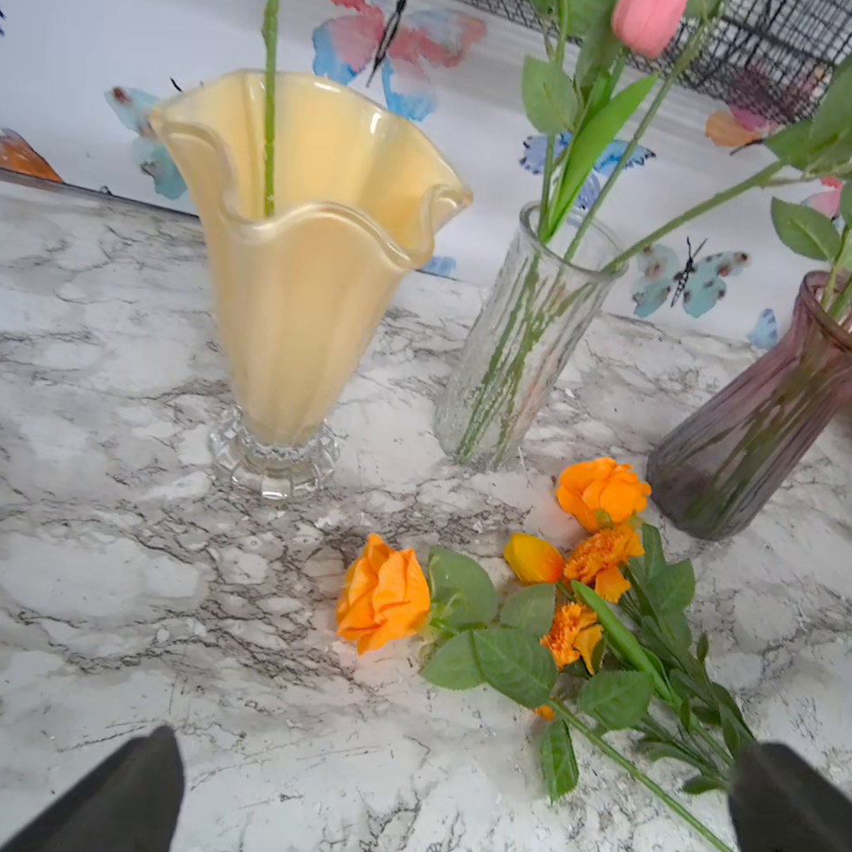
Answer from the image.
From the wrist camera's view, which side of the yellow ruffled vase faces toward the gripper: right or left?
right
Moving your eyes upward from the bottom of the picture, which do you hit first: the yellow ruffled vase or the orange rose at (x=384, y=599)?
the orange rose
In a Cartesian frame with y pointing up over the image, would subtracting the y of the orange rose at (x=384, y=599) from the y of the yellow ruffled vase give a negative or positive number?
positive
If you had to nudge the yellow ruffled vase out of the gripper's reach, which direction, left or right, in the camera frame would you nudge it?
left
